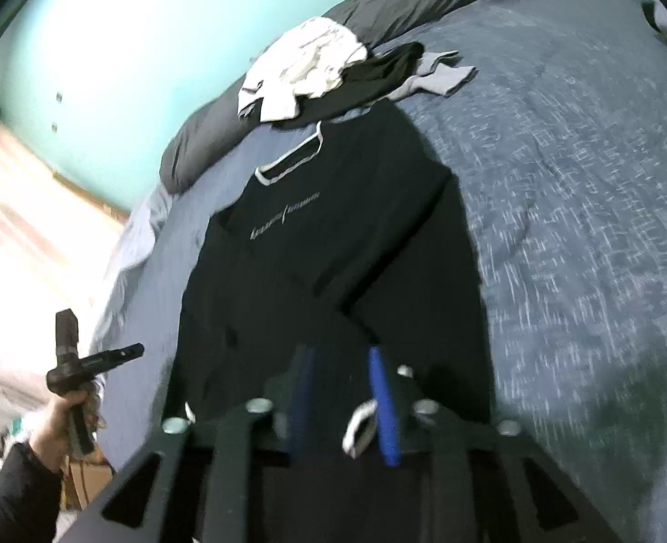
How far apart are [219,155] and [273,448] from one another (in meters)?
1.11

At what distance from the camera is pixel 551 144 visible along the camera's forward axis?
173 millimetres

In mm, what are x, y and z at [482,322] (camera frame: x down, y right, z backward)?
(32, 93, -157)

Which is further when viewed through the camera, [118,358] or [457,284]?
[118,358]

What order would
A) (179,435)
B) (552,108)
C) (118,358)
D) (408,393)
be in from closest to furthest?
1. (179,435)
2. (408,393)
3. (552,108)
4. (118,358)

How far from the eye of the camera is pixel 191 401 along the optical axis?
314 millimetres

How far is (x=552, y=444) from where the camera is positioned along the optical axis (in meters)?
0.09

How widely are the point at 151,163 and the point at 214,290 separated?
1491 millimetres

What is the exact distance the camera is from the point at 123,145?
1198 mm

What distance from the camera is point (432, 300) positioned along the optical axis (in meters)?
0.18

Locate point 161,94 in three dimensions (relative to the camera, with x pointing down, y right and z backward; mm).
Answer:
(-875, -852, -983)

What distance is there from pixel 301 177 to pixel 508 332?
352 millimetres

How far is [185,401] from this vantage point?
1.063 ft

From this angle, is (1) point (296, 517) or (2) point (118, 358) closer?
(1) point (296, 517)

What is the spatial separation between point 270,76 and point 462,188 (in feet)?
2.24

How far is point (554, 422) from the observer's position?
3.88 inches

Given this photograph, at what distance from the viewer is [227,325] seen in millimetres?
336
